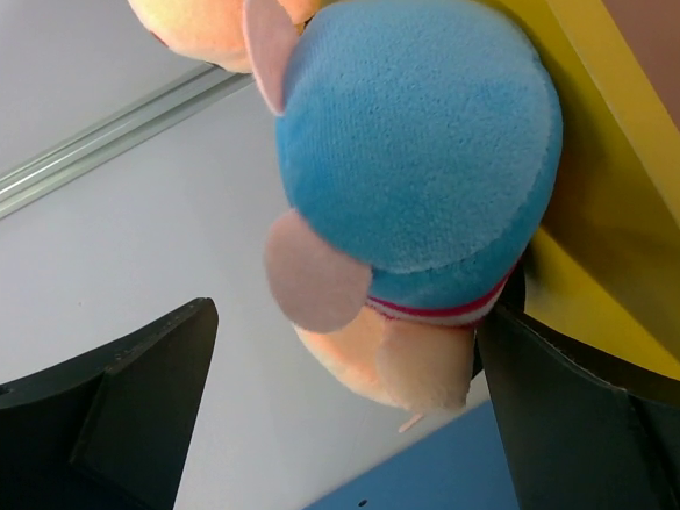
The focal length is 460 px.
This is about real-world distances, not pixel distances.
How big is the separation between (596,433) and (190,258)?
1.351ft

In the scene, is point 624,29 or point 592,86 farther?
point 624,29

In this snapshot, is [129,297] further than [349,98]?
Yes

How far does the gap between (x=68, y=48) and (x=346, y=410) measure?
0.436 metres

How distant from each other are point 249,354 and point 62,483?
0.327 metres

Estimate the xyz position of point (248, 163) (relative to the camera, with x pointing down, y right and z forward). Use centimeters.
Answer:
(-9.7, -9.7, 47.8)

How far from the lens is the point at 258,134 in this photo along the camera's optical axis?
19.37 inches

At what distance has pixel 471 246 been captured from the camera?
0.341 feet

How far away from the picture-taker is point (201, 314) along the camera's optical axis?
136mm

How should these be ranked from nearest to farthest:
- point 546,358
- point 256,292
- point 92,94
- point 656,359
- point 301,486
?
point 546,358 < point 656,359 < point 301,486 < point 256,292 < point 92,94

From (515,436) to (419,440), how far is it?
0.231 metres

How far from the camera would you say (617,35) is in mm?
107

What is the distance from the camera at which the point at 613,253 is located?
0.448 ft

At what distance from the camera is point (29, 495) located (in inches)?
2.61

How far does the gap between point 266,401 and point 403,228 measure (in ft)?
1.003

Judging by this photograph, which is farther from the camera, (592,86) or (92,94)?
(92,94)

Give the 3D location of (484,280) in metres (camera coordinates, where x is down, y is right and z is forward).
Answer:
(0.006, 0.035, 0.110)

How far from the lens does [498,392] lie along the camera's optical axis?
12.8 cm

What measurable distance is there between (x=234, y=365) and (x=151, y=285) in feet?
0.397

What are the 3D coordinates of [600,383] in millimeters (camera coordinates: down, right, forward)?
(22, 45, 78)

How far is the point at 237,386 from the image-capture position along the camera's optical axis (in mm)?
382

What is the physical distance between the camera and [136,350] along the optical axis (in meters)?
0.099

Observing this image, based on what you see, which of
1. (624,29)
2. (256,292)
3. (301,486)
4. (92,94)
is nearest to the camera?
(624,29)
